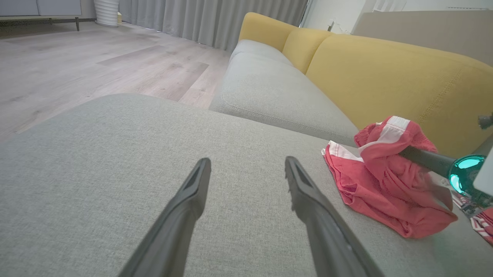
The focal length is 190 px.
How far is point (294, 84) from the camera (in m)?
0.873
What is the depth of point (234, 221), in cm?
20.3
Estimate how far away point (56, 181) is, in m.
0.191
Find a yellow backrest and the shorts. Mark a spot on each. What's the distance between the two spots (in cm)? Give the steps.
Yellow backrest: pixel (385, 77), depth: about 70.9 cm
Shorts: pixel (385, 192), depth: about 26.5 cm
Offset in the image plane: about 47.6 cm
Depth offset = 70.9 - 26.5 = 44.4 cm
Distance = sqrt(offset in the image plane^2 + depth offset^2) = sqrt(47.6^2 + 44.4^2) = 65.1 cm
